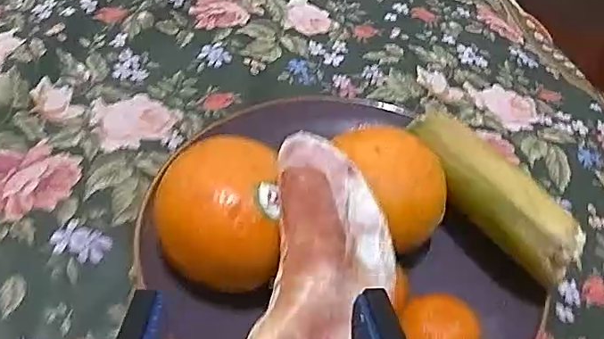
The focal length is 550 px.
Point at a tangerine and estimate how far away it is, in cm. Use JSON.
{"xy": [215, 200], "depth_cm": 20.6}
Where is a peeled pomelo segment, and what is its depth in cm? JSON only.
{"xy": [339, 252], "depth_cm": 19.3}
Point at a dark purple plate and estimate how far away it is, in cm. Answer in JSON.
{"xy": [463, 265], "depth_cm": 25.4}
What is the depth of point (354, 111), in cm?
31.2
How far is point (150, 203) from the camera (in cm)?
25.4
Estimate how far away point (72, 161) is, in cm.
28.8
